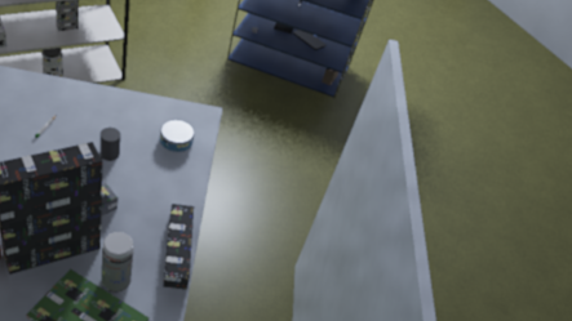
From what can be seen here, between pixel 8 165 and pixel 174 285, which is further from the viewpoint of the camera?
pixel 174 285

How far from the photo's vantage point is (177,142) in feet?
4.97

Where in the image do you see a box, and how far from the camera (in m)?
(48, 205), 1.107 m

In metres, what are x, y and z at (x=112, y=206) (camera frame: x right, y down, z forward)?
(-0.381, 0.102, 1.351)

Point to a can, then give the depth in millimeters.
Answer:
(176, 136), 1530 millimeters

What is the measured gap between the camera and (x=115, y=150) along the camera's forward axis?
4.760 feet

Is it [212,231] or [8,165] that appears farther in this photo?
[212,231]

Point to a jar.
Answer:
(116,262)

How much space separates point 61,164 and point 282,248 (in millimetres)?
1248

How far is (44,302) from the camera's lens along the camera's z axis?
115.0 centimetres

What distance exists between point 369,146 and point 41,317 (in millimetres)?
832

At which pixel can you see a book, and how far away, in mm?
[88, 319], 1149 mm

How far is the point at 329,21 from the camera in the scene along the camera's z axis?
283.9 cm

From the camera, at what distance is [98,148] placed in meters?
1.49

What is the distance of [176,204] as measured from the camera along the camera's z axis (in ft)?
4.49

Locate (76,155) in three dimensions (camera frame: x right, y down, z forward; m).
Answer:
(-0.377, -0.010, 1.098)

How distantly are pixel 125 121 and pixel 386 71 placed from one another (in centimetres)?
64.6

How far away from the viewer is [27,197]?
3.495 feet

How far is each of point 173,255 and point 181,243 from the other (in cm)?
3.8

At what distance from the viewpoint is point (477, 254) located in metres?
2.42
